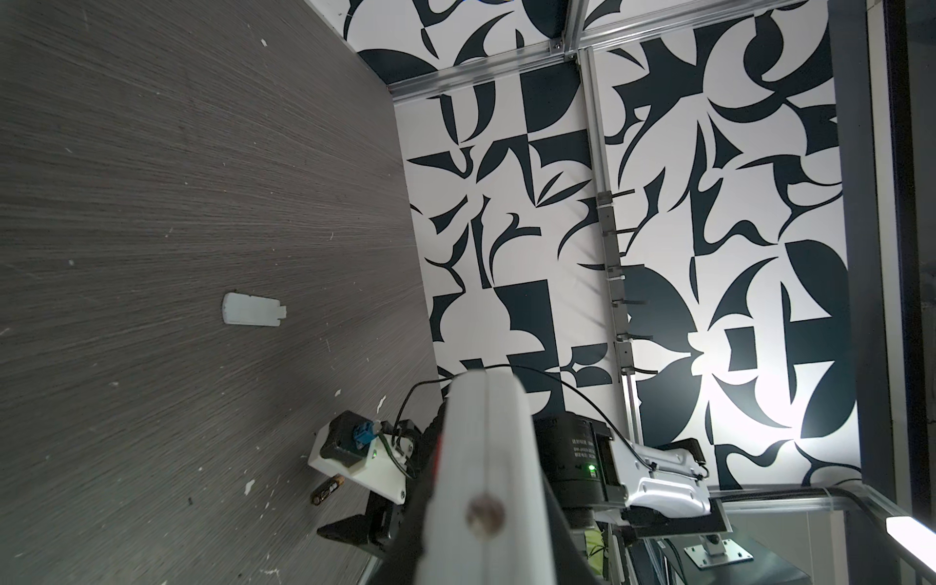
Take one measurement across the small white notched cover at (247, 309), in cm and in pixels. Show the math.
Physical size: about 6.1 cm
Edge pixels: (221, 308), (286, 311)
Size in pixels = sqrt((286 - 221)^2 + (311 - 308)^2) = 65 px
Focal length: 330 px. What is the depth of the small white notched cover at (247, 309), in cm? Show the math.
Depth = focal length * physical size / size in pixels = 330 * 6.1 / 65 = 31.0 cm
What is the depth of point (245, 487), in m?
0.274
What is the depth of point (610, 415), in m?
0.809
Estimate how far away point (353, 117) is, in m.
0.546
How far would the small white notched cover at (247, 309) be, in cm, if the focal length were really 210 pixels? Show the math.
Depth = focal length * physical size / size in pixels = 210 * 6.1 / 65 = 19.7 cm
